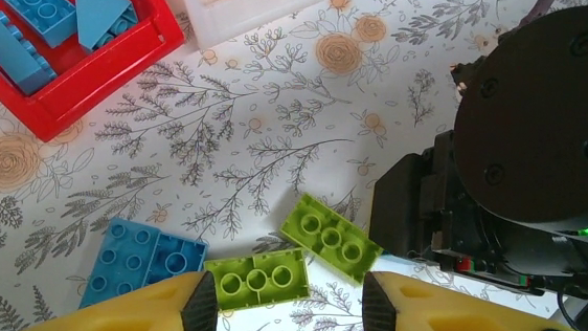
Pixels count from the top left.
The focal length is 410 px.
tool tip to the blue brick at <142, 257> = 18.3cm
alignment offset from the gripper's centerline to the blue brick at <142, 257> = left: 8.8cm, down: 10.1cm
